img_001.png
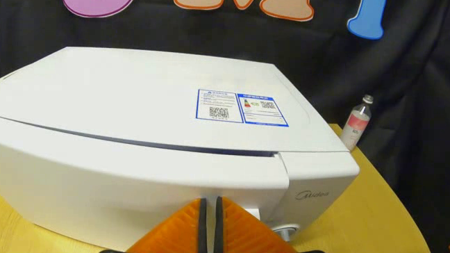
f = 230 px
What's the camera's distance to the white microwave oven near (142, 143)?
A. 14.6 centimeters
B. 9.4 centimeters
A
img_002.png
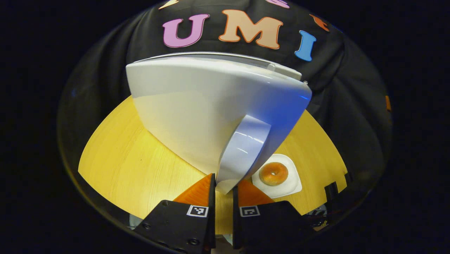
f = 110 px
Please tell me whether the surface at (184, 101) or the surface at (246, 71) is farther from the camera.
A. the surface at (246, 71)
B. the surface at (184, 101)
B
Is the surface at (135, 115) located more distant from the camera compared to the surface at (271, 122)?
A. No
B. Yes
B
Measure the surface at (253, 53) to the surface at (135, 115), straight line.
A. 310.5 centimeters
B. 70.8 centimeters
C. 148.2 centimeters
B
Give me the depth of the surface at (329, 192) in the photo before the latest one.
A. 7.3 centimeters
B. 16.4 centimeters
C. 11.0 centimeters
B
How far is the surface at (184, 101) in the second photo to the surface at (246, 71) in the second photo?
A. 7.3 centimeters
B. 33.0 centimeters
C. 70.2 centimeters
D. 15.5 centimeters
A
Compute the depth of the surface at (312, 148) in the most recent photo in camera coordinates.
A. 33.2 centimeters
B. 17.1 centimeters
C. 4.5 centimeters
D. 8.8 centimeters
A
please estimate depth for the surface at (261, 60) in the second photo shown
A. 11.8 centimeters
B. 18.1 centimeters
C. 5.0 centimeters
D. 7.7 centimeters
B
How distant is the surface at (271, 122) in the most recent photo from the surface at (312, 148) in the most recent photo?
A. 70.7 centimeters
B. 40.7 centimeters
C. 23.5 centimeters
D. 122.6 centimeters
B
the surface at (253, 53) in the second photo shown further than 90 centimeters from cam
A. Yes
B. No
B
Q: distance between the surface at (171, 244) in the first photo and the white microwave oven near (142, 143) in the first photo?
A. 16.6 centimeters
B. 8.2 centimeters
B
